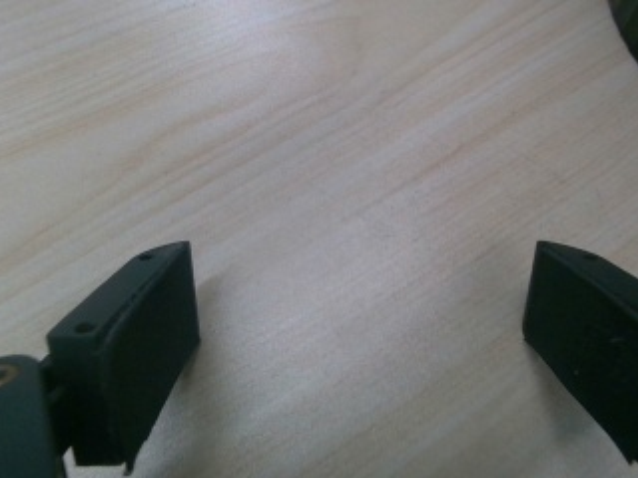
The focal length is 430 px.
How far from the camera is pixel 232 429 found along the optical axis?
0.309 feet

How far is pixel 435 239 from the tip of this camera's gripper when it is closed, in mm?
21

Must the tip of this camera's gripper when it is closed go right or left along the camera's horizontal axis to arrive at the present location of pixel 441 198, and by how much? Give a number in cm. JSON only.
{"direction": "right", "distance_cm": 2.3}

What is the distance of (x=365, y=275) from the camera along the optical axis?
0.109 metres

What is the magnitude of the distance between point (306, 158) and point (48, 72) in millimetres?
90

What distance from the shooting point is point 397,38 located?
146mm

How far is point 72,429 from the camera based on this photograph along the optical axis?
60 mm

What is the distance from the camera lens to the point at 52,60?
5.53 inches

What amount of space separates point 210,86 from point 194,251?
2.24 inches

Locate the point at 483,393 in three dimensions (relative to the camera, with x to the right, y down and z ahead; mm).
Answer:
(37, 35, 97)

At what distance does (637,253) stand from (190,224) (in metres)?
0.118

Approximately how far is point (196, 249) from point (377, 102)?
0.232 feet

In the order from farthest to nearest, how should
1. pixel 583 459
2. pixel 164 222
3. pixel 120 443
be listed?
1. pixel 164 222
2. pixel 583 459
3. pixel 120 443

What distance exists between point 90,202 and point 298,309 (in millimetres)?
65

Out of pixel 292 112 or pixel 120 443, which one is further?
pixel 292 112

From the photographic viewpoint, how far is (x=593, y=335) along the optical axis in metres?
0.072

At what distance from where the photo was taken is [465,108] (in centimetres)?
13.3

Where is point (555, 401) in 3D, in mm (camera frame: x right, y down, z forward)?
(53, 37, 97)

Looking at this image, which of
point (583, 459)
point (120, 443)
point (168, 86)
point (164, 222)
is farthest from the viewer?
point (168, 86)

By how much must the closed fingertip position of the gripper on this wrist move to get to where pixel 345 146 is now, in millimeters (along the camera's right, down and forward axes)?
(-3, -33, 14)

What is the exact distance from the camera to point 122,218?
0.379ft

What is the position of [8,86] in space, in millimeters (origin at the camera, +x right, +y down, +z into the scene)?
(-99, -49, 136)

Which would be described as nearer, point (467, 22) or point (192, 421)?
point (192, 421)

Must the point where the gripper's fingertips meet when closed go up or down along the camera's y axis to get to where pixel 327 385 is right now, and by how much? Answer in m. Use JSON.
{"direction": "down", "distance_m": 0.027}

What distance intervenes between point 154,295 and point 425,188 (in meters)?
0.079

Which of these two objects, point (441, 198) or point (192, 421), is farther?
point (441, 198)

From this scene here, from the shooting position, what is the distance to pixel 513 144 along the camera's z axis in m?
0.127
